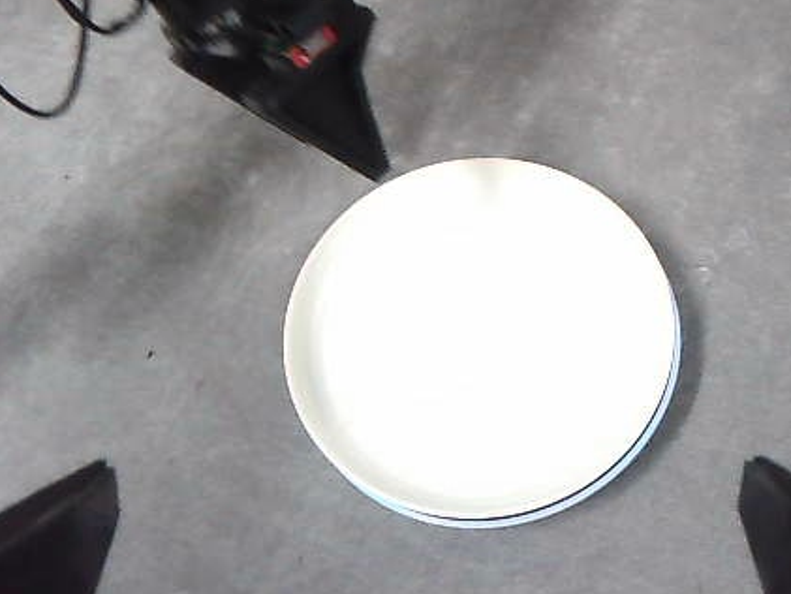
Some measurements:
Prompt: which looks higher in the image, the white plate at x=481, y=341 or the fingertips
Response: In the image, the white plate at x=481, y=341 appears higher than the fingertips.

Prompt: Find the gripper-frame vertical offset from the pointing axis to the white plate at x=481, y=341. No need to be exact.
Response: Move 126 mm down.

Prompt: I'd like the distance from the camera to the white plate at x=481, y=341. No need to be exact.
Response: I'd estimate 464 mm.

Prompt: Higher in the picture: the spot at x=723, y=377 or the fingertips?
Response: The spot at x=723, y=377 is higher in the picture.

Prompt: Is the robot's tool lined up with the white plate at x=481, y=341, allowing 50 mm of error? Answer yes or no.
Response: No

